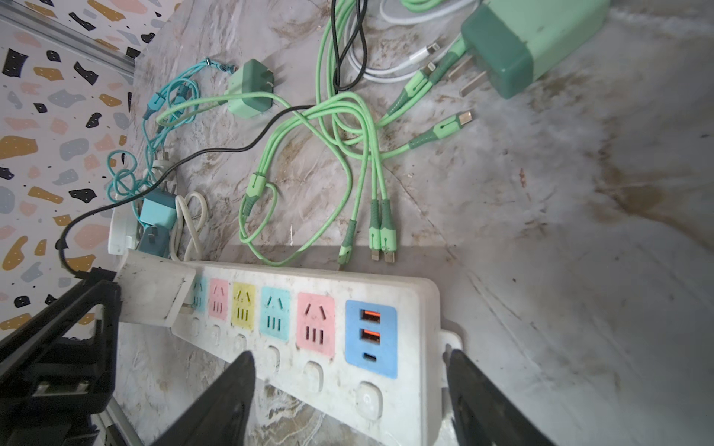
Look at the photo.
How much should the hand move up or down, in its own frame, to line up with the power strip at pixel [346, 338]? 3.3 centimetres down
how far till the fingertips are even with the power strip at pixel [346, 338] 3.8 centimetres
